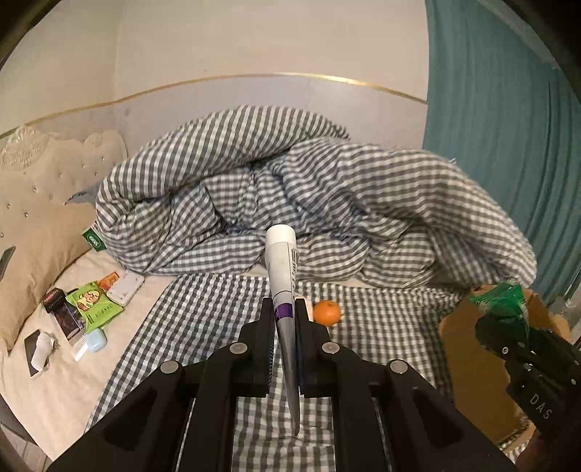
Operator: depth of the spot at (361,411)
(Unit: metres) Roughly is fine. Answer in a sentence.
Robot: In this image, the depth of the spot at (361,411) is roughly 0.05 metres.
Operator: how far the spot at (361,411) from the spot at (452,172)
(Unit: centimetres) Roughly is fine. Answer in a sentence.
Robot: The segment joining the spot at (361,411) and the spot at (452,172) has a length of 46 centimetres.
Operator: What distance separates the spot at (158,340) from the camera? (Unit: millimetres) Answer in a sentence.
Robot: From the lens, the spot at (158,340) is about 356 millimetres away.
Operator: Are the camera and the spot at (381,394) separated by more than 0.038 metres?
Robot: Yes.
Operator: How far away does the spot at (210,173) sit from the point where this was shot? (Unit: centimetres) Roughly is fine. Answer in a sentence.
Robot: In camera coordinates, the spot at (210,173) has a depth of 44 centimetres.
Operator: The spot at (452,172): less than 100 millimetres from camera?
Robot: No.
